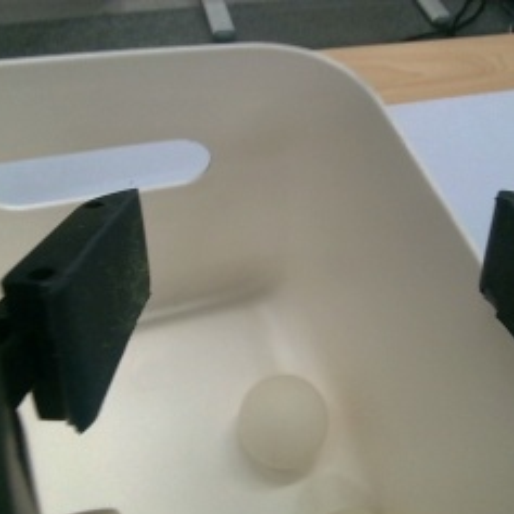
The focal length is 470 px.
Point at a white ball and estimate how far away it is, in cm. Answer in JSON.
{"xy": [285, 413], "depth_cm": 23.6}
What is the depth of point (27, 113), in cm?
15.0
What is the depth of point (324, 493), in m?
0.220
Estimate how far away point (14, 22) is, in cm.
136.9
